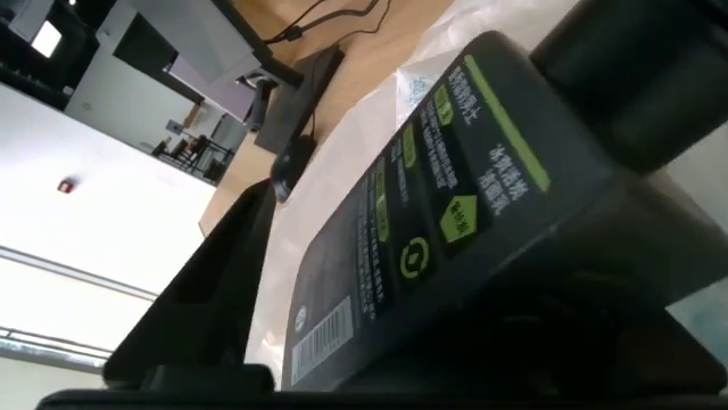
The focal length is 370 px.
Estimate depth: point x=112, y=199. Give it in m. 2.923
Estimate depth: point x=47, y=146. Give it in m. 2.709
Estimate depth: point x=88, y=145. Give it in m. 2.820
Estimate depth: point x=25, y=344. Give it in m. 2.736
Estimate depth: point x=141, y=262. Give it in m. 3.074
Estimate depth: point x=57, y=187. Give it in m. 2.757
